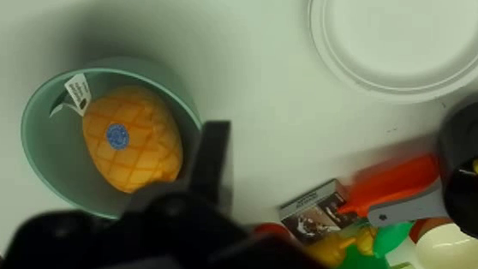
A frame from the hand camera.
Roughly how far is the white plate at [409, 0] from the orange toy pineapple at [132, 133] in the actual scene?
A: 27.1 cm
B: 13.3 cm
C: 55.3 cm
A: 27.1 cm
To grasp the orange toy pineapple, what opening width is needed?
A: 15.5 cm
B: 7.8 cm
B: 7.8 cm
